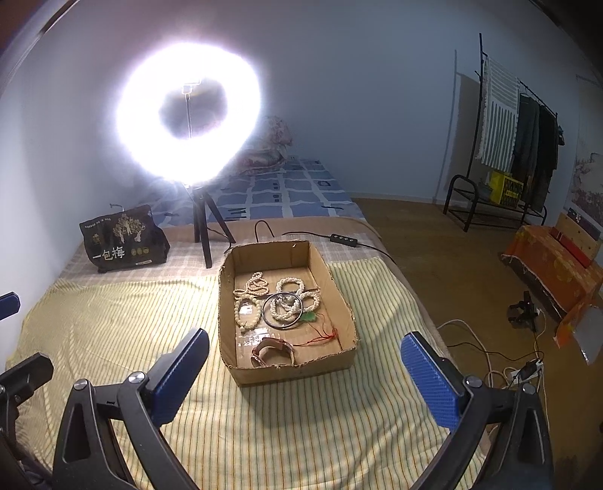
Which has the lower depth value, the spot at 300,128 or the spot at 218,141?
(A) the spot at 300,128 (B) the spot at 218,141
B
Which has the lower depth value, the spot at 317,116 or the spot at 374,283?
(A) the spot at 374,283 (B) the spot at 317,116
A
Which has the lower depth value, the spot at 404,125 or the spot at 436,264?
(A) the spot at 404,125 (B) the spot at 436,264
B
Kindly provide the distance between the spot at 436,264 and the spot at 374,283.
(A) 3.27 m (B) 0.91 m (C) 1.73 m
B
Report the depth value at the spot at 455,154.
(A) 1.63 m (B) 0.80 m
A
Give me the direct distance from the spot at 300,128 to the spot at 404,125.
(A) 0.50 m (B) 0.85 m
B
